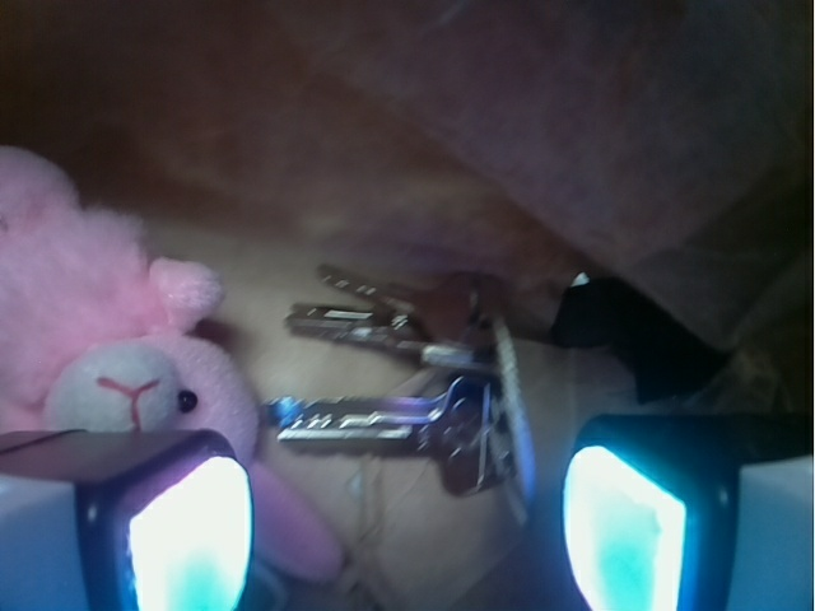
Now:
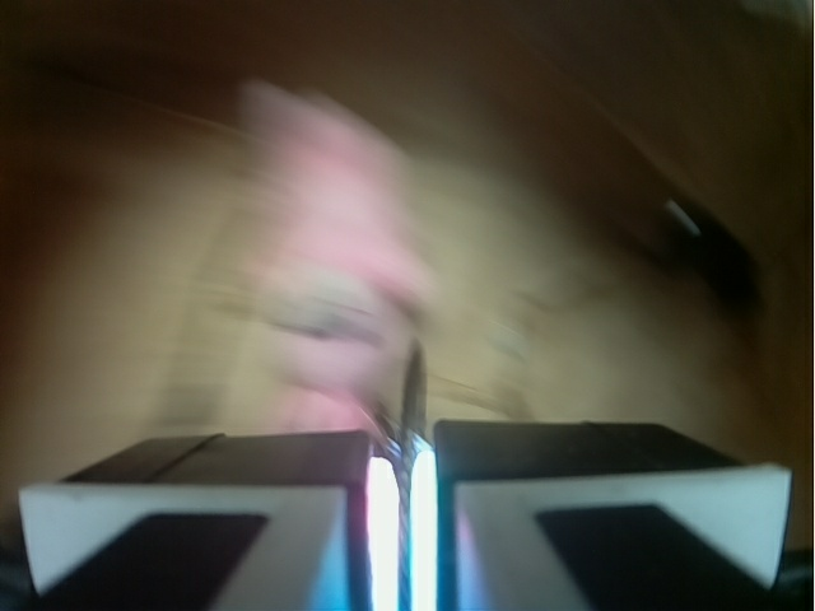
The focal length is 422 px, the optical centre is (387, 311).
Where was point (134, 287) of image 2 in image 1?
out of view
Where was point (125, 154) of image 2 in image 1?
out of view
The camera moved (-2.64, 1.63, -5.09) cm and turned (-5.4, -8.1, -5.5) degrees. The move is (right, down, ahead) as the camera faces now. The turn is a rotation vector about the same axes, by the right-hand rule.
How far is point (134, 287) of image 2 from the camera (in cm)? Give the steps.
Same point in image 1: out of view, so can't triangulate
Estimated depth: about 14.1 cm
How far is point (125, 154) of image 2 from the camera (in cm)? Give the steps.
Same point in image 1: out of view, so can't triangulate
Estimated depth: about 14.8 cm
